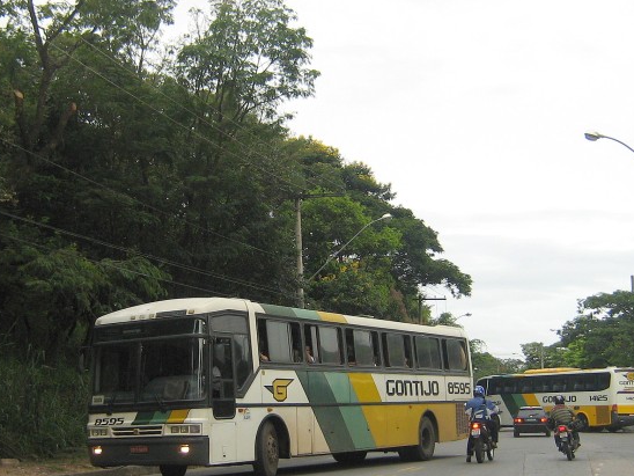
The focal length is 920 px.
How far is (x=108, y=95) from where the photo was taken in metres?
26.8

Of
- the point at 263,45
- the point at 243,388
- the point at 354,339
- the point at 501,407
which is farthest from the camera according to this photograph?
the point at 501,407

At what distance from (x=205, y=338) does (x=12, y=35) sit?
14.3 metres

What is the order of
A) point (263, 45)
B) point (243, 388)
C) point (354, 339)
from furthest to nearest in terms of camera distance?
point (263, 45) → point (354, 339) → point (243, 388)

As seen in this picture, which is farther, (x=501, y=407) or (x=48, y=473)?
(x=501, y=407)

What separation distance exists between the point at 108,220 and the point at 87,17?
5922 millimetres

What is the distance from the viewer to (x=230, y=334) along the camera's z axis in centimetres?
1616

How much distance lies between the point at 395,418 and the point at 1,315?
39.1 feet

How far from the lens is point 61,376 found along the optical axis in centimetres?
2242

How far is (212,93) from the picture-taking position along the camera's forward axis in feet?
105

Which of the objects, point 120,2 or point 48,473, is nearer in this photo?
point 48,473

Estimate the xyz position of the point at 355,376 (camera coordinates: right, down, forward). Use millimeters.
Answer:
(844, 3023, 20071)

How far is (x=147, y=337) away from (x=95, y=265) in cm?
834

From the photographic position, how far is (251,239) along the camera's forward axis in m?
32.0

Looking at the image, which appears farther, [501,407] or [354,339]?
[501,407]

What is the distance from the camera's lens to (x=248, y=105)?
32.4 m

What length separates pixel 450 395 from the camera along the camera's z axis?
24.4 meters

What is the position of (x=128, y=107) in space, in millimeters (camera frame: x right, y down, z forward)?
(-5529, -3846, 27227)

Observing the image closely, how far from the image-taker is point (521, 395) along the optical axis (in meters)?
49.2

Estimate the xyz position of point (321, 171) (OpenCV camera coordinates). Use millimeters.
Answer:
(221, -3578, 50029)

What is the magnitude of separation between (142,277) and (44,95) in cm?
560

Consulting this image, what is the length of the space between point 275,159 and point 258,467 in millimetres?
17595

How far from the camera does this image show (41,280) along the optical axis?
865 inches
